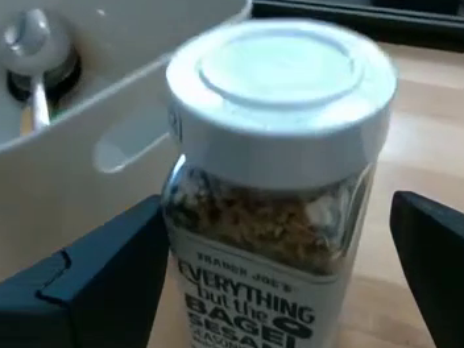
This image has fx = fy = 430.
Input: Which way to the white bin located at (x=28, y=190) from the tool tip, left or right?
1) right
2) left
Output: 2
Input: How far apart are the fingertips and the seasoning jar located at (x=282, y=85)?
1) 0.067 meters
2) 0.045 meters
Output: 2
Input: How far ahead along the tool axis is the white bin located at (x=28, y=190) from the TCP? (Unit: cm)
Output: 1.3 centimeters
